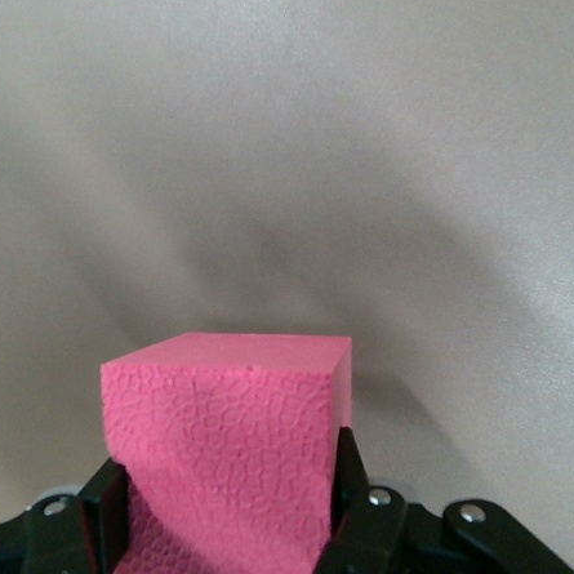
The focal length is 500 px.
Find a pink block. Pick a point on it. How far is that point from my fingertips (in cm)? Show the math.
Where the fingertips would meet: at (239, 448), depth ~ 16.4 cm
Pink block: at (222, 422), depth ~ 12.3 cm
Forward = object depth - fingertip depth = 12.3 - 16.4 = -4.1 cm
Right of the fingertips ~ -0.2 cm
Down from the fingertips ~ -2.1 cm
Total distance = sqrt(forward**2 + right**2 + down**2) = sqrt((-4.1)**2 + (-0.2)**2 + (-2.1)**2) = 4.6 cm
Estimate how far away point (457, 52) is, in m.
0.189
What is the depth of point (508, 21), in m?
0.183
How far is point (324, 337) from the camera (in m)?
0.196
